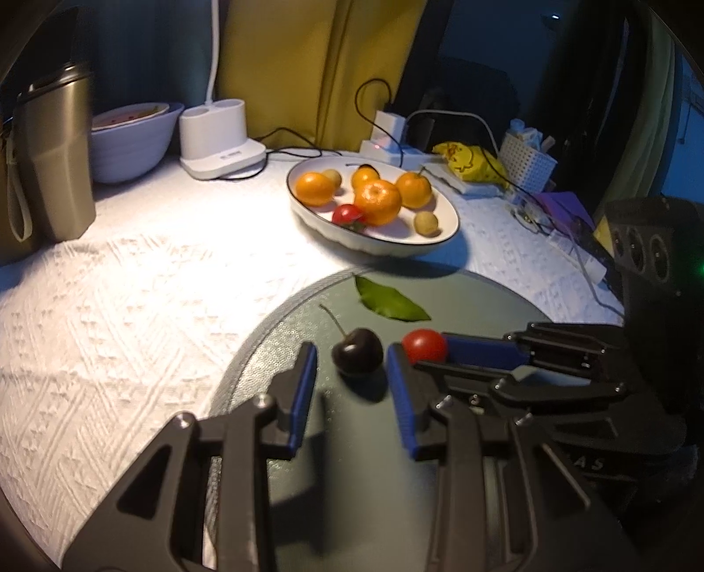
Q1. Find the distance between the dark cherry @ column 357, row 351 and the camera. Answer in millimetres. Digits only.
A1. 131

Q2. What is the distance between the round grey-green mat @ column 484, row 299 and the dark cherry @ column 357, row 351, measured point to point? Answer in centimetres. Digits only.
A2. 14

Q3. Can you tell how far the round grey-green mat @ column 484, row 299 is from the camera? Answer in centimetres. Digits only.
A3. 22

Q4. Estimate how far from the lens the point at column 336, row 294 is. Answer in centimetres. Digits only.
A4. 18

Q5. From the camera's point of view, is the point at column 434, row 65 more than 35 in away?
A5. no

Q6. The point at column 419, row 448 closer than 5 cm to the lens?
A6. no

